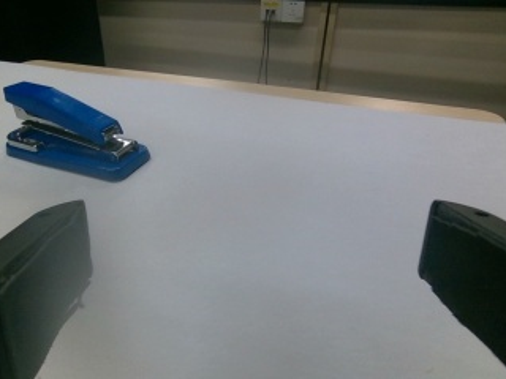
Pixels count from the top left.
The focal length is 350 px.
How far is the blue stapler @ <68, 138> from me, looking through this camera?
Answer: about 289 millimetres
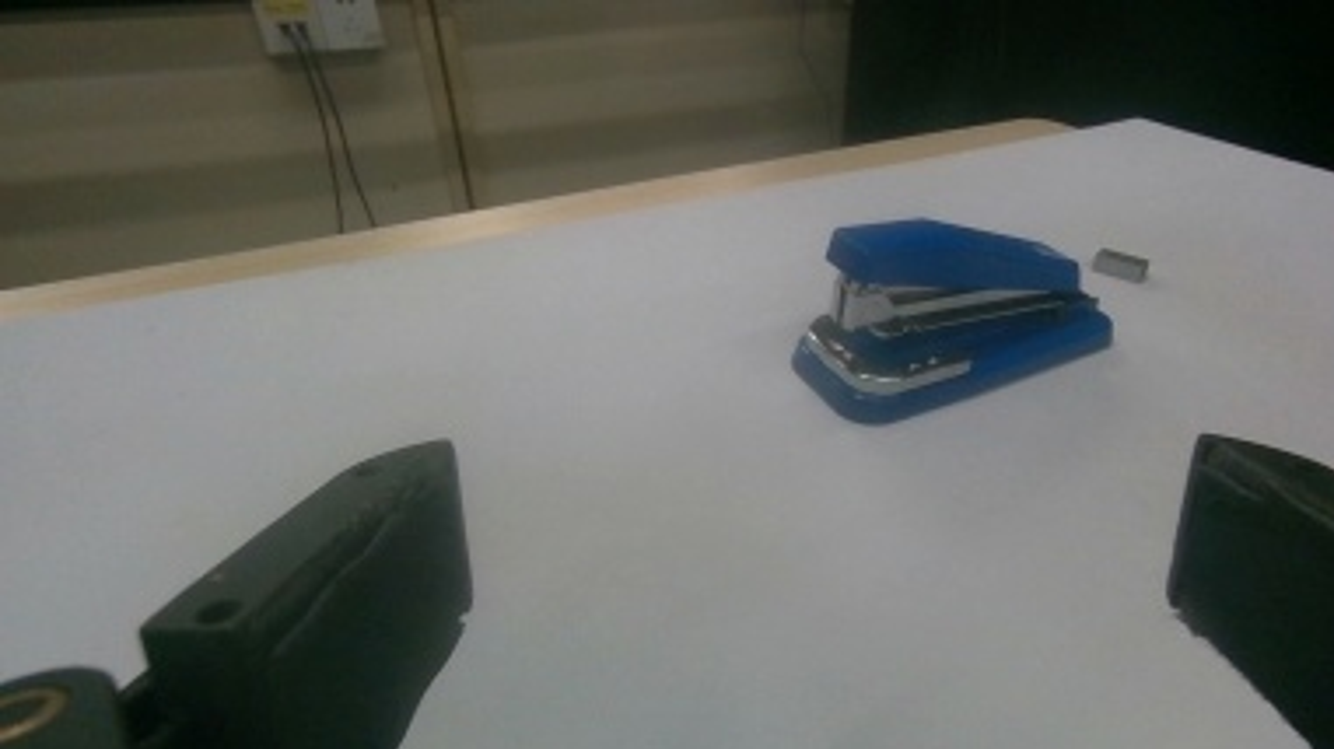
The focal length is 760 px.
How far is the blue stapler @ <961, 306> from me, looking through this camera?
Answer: about 292 millimetres
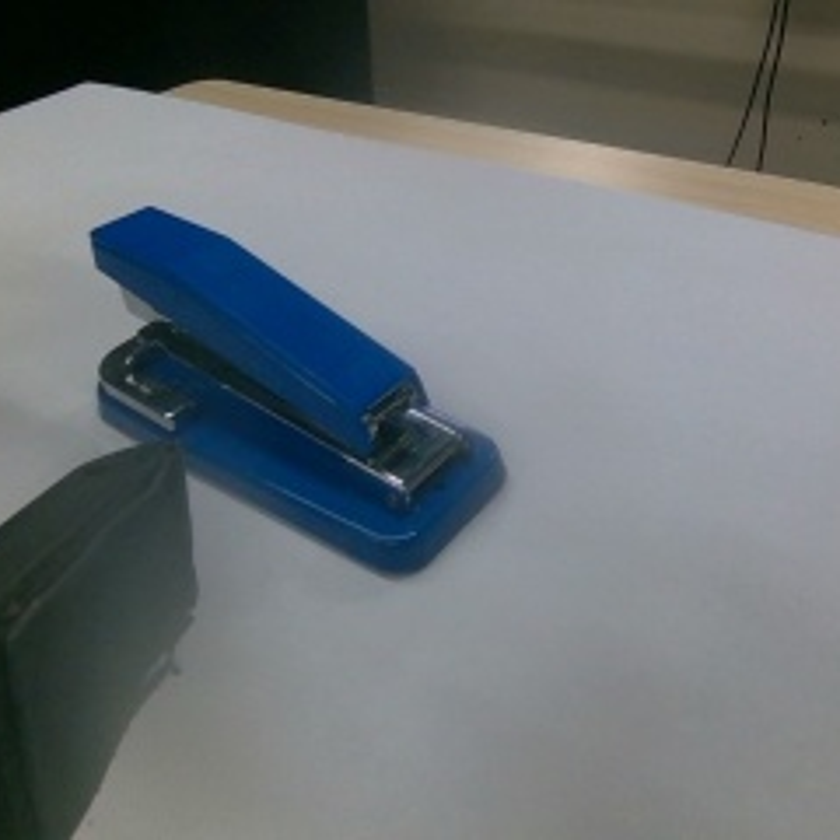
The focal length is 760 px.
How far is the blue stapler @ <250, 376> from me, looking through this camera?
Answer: about 216 millimetres
